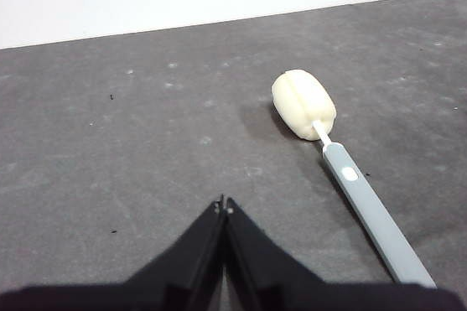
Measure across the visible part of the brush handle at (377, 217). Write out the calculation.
Physical size ≈ 1.9 cm
Endpoints: (364, 226), (387, 211)
Apparent size = √((387 - 364)² + (226 - 211)²) = 27 px
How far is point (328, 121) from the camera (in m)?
0.374
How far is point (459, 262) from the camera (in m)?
0.251
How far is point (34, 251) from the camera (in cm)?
27.8
